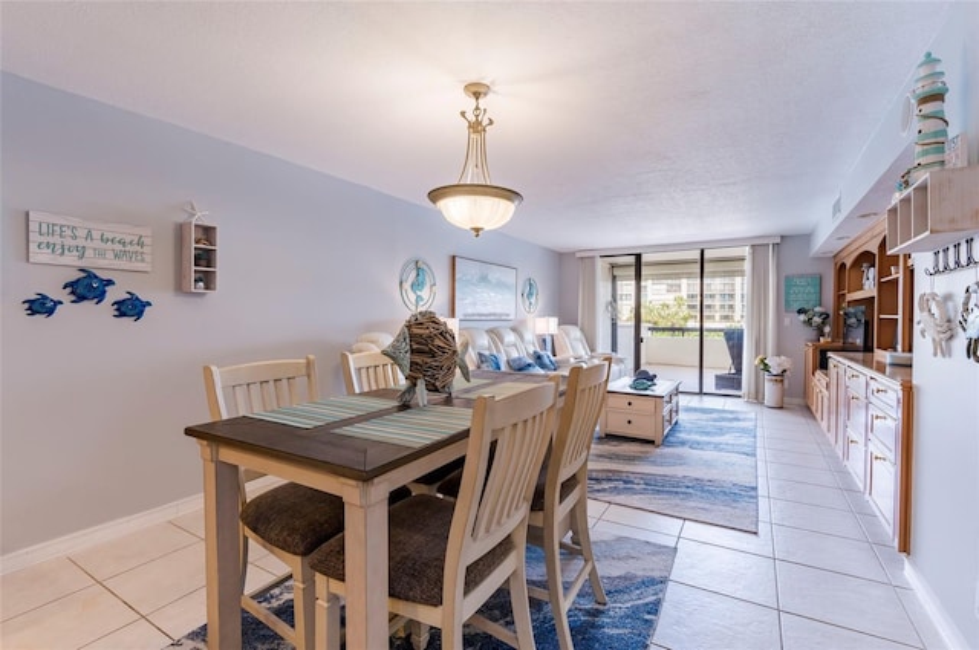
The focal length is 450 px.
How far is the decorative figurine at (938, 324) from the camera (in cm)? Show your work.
Endpoints: (924, 292), (945, 357)
Physical size ~ 26.6 cm
Apparent size = sqrt((945 - 924)**2 + (357 - 292)**2) = 68 px
Distance from the camera = focal length * physical size / apparent size = 450 * 26.6 / 68 = 176.0 cm
